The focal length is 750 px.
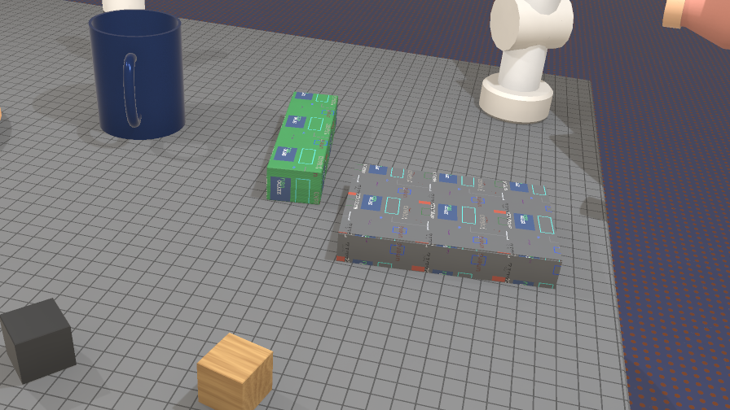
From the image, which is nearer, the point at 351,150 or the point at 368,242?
the point at 368,242

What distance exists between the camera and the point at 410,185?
2.225ft

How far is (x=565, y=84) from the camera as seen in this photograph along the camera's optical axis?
1.015m

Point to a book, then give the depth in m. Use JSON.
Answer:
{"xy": [450, 226], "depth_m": 0.623}

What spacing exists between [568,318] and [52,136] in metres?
0.535

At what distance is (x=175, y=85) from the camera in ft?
2.522

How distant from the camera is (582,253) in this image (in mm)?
656

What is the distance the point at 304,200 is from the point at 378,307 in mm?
159

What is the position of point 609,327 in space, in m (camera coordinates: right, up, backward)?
(0.187, -0.094, -0.570)

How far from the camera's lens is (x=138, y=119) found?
0.734 m

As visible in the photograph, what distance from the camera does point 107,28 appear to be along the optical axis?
0.778 metres

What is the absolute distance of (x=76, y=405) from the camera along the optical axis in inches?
18.13

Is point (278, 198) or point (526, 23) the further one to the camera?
point (526, 23)

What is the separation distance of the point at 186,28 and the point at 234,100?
0.270 meters

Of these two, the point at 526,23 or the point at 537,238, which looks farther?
the point at 526,23

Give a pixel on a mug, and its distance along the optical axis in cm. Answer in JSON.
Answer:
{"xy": [139, 72], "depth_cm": 73.5}

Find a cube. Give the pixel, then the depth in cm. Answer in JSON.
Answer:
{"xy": [235, 374], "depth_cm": 44.8}

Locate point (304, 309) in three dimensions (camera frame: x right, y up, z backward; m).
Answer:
(-0.045, -0.078, -0.558)

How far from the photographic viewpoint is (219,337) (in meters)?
0.524

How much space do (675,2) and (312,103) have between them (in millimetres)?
375
